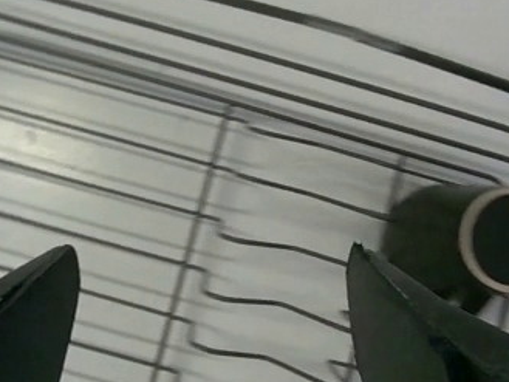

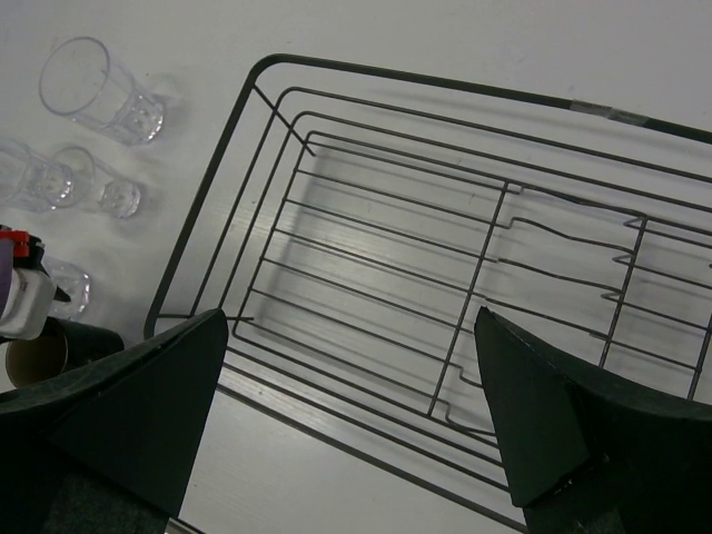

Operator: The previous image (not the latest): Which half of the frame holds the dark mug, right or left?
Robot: right
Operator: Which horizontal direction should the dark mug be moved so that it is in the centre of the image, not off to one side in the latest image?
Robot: right
